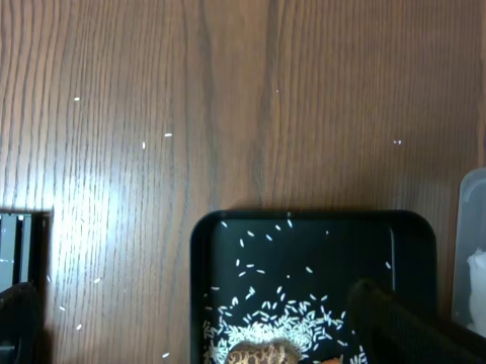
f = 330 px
<question>Should the hand be moved left or right to match up with the black block at <1, 252>?</question>
<answer>left</answer>
<question>By how much should the gripper move forward to bring its tips level with the black block at <1, 252>? Answer in cm.</question>
<answer>15.5 centimeters</answer>
